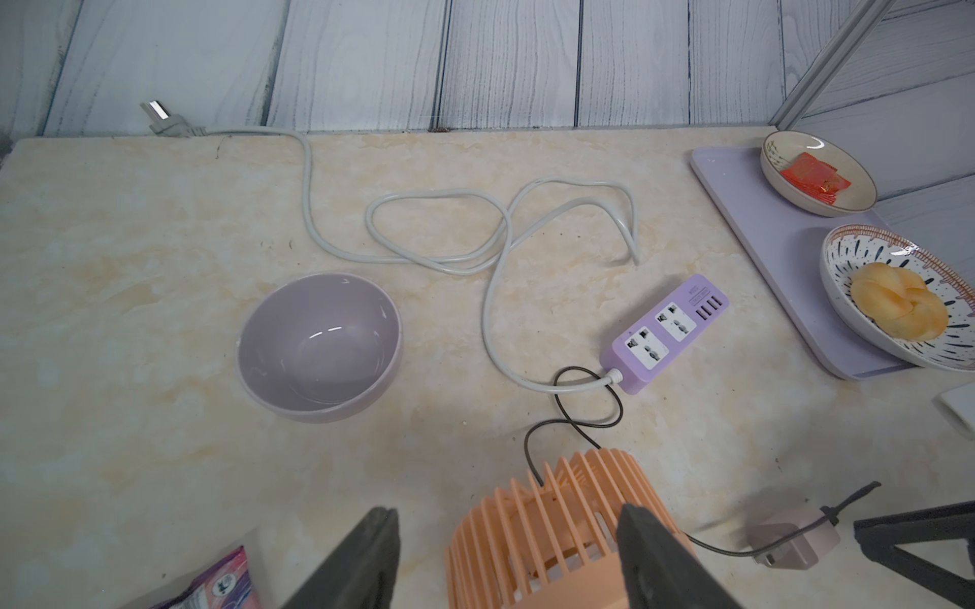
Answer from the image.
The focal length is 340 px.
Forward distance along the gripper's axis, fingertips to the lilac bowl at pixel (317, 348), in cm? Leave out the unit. 19.1
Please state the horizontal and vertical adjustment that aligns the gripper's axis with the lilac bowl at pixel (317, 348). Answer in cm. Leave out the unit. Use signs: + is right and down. -15.4, 7.4
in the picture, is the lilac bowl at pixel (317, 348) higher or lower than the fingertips higher
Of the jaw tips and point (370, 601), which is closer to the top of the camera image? the jaw tips
